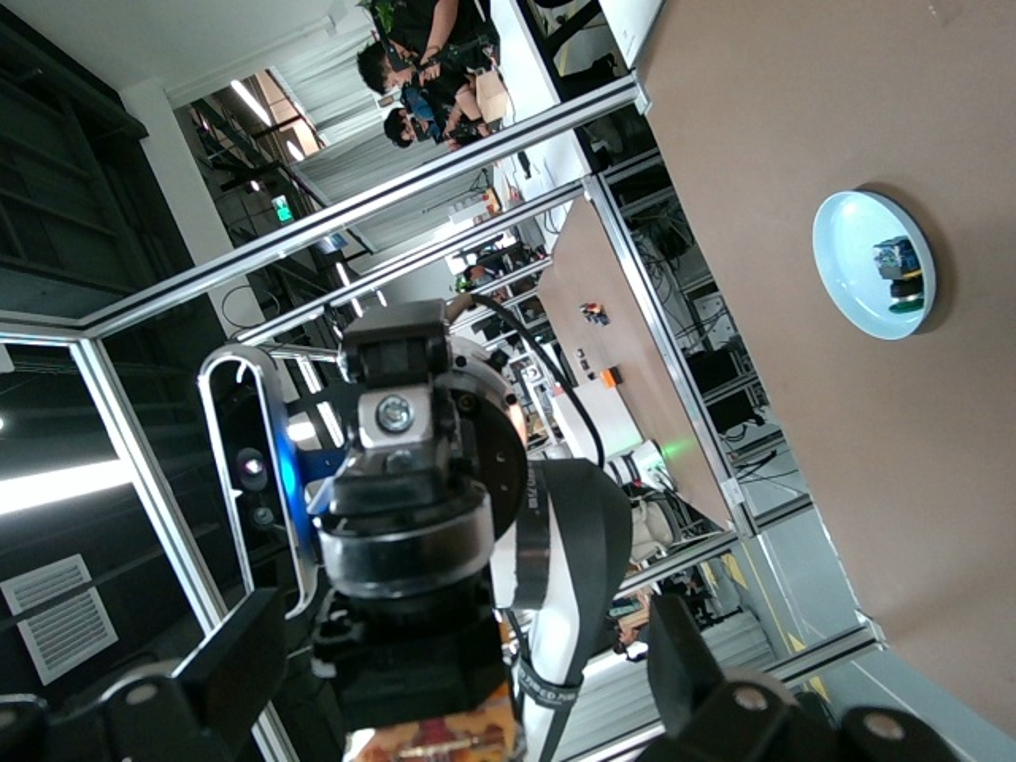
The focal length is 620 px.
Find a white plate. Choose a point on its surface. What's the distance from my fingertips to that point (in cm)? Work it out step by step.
Where the fingertips would meet: at (471, 607), depth: about 16.4 cm
White plate: at (854, 221), depth: about 71.1 cm
Forward = object depth - fingertip depth = 71.1 - 16.4 = 54.7 cm
Right of the fingertips: about 41.1 cm
Down from the fingertips: about -24.9 cm
Straight-line distance = sqrt(forward^2 + right^2 + down^2) = sqrt(54.7^2 + 41.1^2 + (-24.9)^2) = 72.8 cm
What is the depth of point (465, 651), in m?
0.15
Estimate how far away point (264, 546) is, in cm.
27.5
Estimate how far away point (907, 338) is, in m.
0.72
